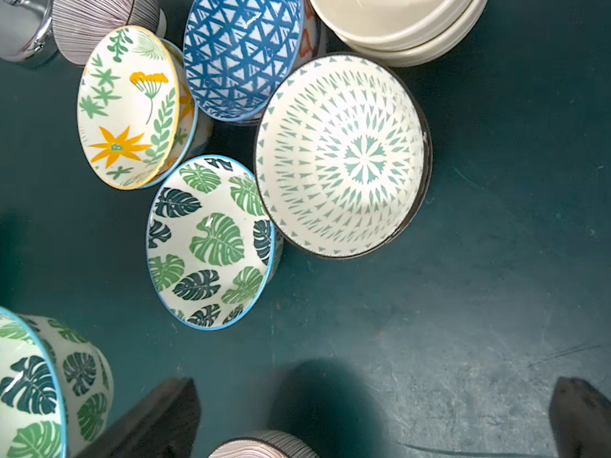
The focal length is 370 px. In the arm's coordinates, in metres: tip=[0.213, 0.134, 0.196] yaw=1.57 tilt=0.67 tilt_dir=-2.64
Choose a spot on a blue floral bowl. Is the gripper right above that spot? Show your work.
Blue floral bowl: pixel (252, 34)
Spot straight below the gripper: (452, 296)
Error right in the image ≈ -0.152 m
Error up in the image ≈ 0.194 m
Image right, in the arm's axes = (cos(yaw), sin(yaw)) = (cos(1.57), sin(1.57)) = (0.001, 1.000)
Image up, in the arm's axes = (-sin(yaw), cos(yaw)) = (-1.000, 0.001)
Move = error right × image right + error up × image up = -0.152 × (0.001, 1.000) + 0.194 × (-1.000, 0.001) = (-0.194, -0.152) m
Target = tip + move = (0.213, 0.134) + (-0.194, -0.152) = (0.019, -0.018) m
Length of the move = √((-0.194)² + (-0.152)²) = 0.246 m
Lined up (within 0.02 m)? 0.246 ≥ 0.02, so no
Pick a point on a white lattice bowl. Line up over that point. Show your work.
White lattice bowl: pixel (345, 145)
Spot straight below the gripper: (452, 296)
Error right in the image ≈ -0.073 m
Error up in the image ≈ 0.104 m
Image right, in the arm's axes = (cos(yaw), sin(yaw)) = (cos(1.57), sin(1.57)) = (0.001, 1.000)
Image up, in the arm's axes = (-sin(yaw), cos(yaw)) = (-1.000, 0.001)
Move = error right × image right + error up × image up = -0.073 × (0.001, 1.000) + 0.104 × (-1.000, 0.001) = (-0.104, -0.073) m
Target = tip + move = (0.213, 0.134) + (-0.104, -0.073) = (0.109, 0.061) m
Length of the move = √((-0.104)² + (-0.073)²) = 0.127 m
Already lined up (within 0.02 m)? 0.127 ≥ 0.02, so no
